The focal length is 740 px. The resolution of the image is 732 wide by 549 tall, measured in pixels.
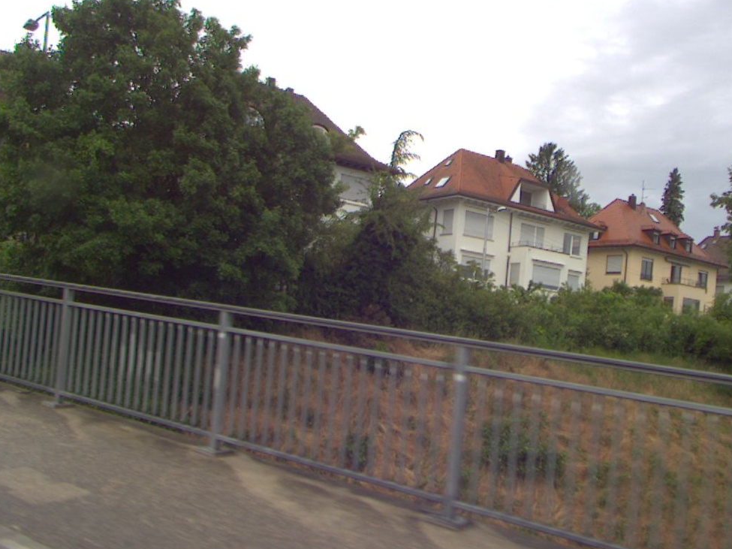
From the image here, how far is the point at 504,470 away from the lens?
21.8m

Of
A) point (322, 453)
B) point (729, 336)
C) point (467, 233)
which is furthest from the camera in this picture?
point (467, 233)

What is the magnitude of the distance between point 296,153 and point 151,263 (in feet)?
14.7

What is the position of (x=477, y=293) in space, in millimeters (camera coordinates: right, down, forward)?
(4396, 717, 29012)

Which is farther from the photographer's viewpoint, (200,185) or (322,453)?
(322,453)

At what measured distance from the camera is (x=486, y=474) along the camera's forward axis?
21347 mm

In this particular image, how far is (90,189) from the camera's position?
16297 millimetres

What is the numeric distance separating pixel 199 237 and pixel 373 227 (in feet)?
25.2

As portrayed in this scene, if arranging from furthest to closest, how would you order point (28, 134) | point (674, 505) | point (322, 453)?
point (674, 505) > point (322, 453) > point (28, 134)

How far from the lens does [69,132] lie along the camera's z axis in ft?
55.0

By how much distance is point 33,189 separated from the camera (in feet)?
51.5

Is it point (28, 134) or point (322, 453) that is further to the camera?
point (322, 453)

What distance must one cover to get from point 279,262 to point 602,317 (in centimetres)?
2017

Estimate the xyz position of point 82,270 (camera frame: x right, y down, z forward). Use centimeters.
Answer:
(-750, -6, 2017)

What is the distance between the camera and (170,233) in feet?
56.3

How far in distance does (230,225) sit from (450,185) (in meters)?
41.5

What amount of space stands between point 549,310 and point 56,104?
882 inches

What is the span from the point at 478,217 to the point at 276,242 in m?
40.1

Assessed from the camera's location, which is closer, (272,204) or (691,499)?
(272,204)

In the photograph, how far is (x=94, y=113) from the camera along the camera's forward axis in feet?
55.4

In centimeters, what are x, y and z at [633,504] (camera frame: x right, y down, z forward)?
(868, 716, 2317)

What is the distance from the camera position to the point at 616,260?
226 ft

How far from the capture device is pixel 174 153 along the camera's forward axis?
17417 mm
